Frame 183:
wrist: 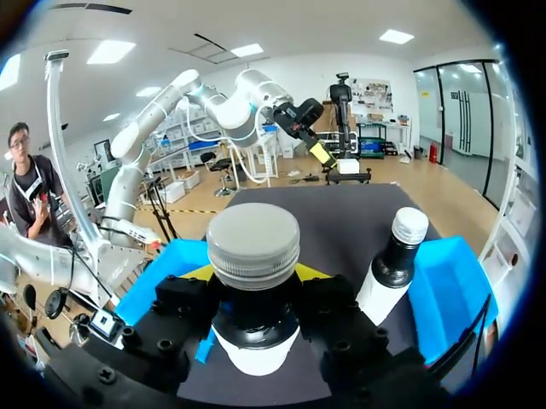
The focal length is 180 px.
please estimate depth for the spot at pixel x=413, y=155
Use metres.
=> 3.2 metres
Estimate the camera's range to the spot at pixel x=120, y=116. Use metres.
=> 4.1 metres
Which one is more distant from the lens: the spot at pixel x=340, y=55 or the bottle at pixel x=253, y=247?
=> The spot at pixel x=340, y=55
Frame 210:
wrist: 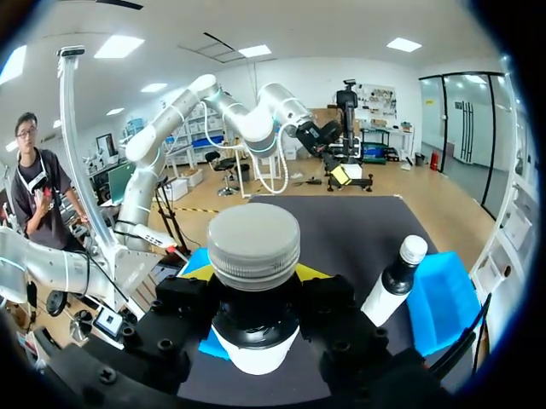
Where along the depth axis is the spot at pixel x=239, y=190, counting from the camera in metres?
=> 2.7 metres
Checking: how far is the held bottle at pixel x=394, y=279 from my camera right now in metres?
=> 0.2 metres
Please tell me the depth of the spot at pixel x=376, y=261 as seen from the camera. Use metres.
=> 0.4 metres
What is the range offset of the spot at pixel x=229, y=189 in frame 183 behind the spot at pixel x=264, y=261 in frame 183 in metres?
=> 2.6 metres
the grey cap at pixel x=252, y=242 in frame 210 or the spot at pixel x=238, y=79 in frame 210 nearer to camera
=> The grey cap at pixel x=252, y=242 in frame 210
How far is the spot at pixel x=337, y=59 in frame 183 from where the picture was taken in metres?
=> 3.0 metres
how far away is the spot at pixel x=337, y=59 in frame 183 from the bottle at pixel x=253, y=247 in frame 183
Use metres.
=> 4.8 metres
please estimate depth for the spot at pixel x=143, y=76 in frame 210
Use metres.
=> 2.4 metres
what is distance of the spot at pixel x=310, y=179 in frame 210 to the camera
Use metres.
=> 2.9 metres
